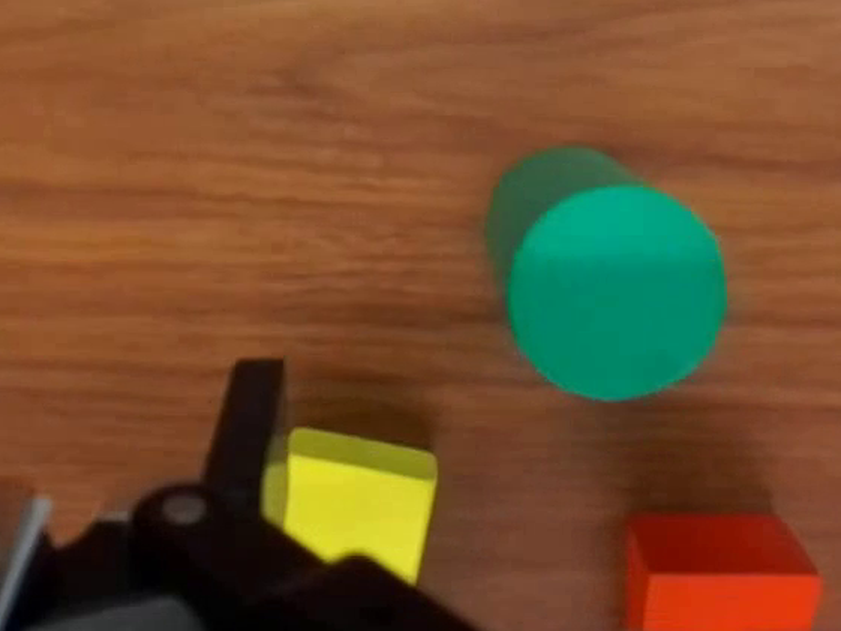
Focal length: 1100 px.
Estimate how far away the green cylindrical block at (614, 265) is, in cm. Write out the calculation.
Physical span ≈ 3.0 cm
Endpoints: (505, 300), (714, 235)
Span in pixels = √((714 − 505)² + (300 − 235)²) = 219 px
Distance from the camera = focal length × physical span / span in pixels = 1100 × 3.0 / 219 = 15.1 cm
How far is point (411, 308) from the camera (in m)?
0.21
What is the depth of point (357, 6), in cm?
20.3
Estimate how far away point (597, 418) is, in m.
0.22
